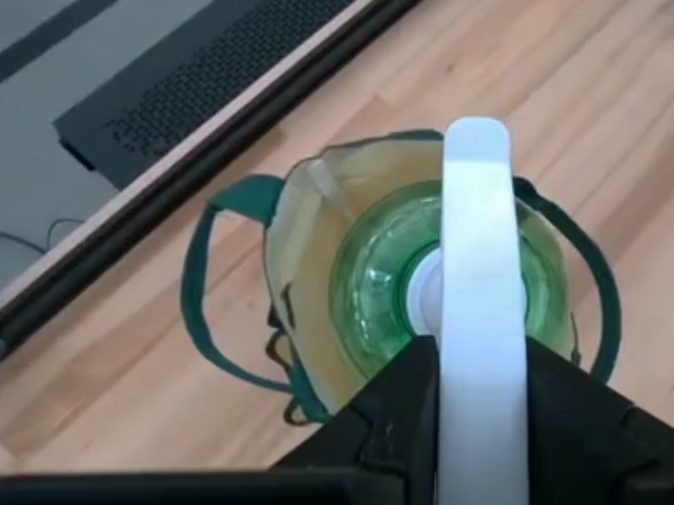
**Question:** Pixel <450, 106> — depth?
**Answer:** ~18.4 inches

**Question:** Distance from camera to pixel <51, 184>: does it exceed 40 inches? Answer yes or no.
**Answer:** yes

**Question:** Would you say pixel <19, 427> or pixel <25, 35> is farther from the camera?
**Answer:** pixel <25, 35>

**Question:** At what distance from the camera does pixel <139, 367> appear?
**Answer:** ~16.5 inches

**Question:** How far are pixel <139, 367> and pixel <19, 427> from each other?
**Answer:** ~3.3 inches

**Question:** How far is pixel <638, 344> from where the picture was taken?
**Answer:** ~15.5 inches

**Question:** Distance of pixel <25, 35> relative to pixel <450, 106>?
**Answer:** ~56.9 inches

